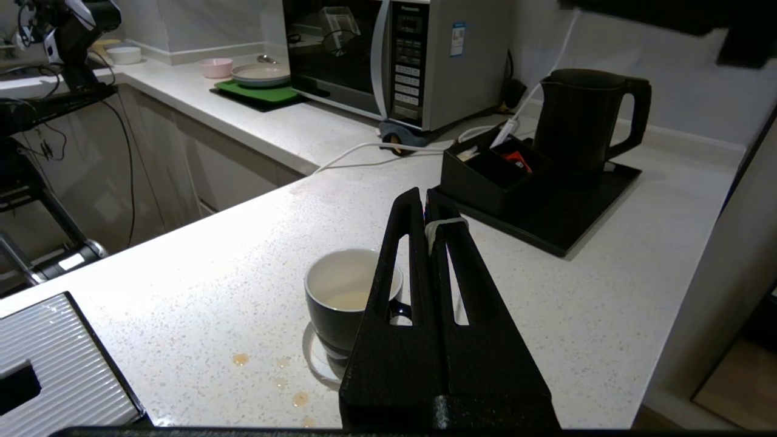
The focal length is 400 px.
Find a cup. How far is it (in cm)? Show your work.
Location: (338, 277)
Endpoints: (320, 340), (348, 249)
Size in pixels = √((348 - 320)² + (340 - 249)²) = 95 px
Actual size ≈ 9.2 cm
Distance from the camera = focal length × actual size / size in pixels = 400 × 9.2 / 95 = 38.7 cm
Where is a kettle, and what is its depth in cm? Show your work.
Location: (584, 91)
Endpoints: (540, 116), (644, 130)
Size in pixels = √((644 - 540)² + (130 - 116)²) = 105 px
Actual size ≈ 17.8 cm
Distance from the camera = focal length × actual size / size in pixels = 400 × 17.8 / 105 = 67.8 cm
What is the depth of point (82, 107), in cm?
124.1
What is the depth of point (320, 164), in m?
0.792
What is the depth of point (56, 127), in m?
1.328
